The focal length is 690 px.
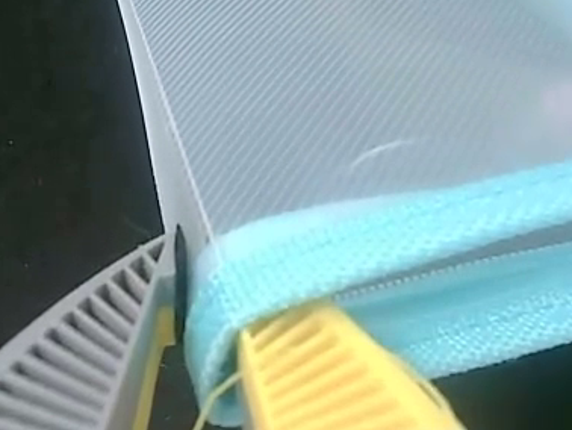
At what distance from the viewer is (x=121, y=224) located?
270 mm

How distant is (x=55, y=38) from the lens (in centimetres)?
26.7

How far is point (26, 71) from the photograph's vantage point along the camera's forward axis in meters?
0.27

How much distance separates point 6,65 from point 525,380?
0.24m

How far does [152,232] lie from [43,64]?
8.0 cm

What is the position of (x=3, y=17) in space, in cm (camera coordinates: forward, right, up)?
(26.6, -11.3, 7.9)

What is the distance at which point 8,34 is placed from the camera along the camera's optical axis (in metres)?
0.27

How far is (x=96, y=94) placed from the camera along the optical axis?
0.880ft

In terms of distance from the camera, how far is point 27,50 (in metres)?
0.27

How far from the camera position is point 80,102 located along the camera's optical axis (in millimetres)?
268

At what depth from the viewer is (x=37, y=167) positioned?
26.8 cm

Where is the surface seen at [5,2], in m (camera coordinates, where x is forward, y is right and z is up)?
(0.266, -0.112, 0.085)

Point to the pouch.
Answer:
(395,58)
